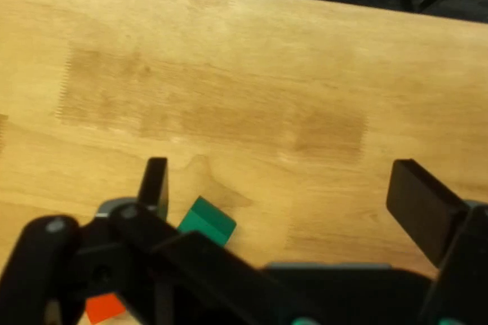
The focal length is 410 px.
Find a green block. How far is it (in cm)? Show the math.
Location: (206, 219)
Edges: (188, 212), (228, 239)
Span in pixels = √((228 − 188)² + (239 − 212)²) = 48 px
Real span ≈ 3.8 cm
Depth = focal length × real span ÷ span in pixels = 410 × 3.8 ÷ 48 = 32.5 cm
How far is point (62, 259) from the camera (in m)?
0.096
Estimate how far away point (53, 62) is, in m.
0.380
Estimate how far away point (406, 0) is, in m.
1.140
